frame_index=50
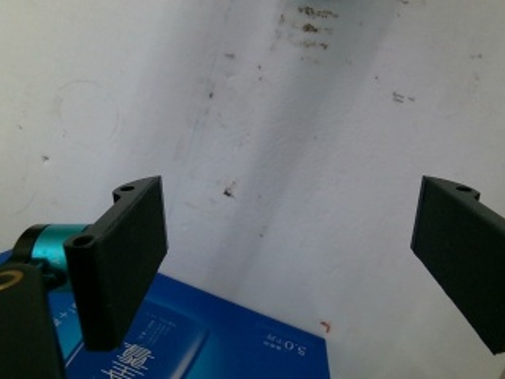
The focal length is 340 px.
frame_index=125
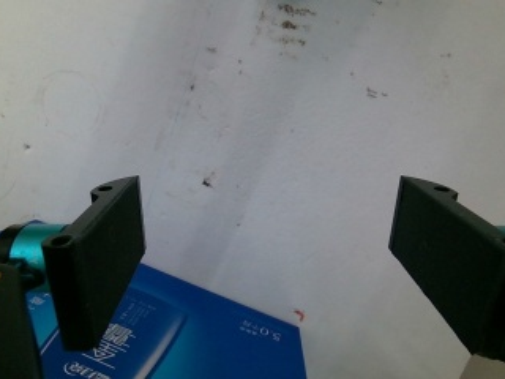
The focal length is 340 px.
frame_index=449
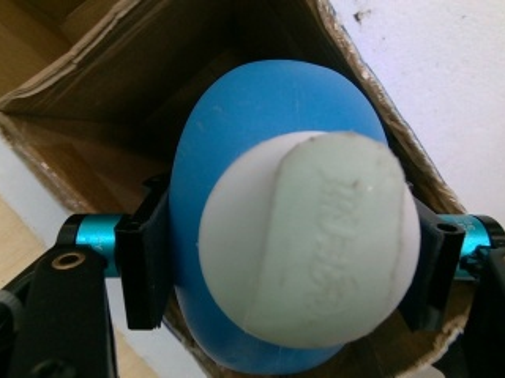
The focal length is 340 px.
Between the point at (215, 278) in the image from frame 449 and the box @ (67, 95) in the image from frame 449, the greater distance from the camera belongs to the box @ (67, 95) in the image from frame 449.
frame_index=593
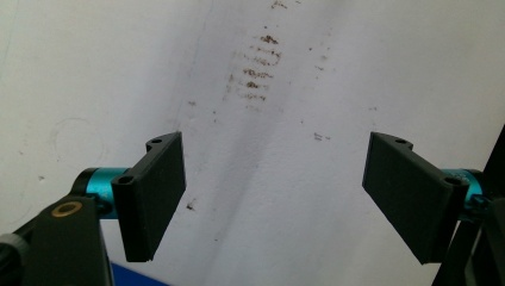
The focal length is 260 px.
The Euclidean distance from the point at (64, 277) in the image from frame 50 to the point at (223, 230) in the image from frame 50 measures 0.204 meters.
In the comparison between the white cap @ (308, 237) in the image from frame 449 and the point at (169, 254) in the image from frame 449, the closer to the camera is the white cap @ (308, 237) in the image from frame 449.
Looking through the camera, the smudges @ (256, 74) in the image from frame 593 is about 0.249 meters away.
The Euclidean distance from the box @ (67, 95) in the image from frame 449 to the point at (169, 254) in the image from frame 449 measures 0.073 meters.
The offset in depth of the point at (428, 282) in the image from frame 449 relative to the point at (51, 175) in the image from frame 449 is -0.022 meters.
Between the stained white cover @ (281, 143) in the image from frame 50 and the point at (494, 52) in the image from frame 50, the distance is 0.161 meters.
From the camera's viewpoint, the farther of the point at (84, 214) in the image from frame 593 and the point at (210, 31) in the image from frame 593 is the point at (210, 31) in the image from frame 593.
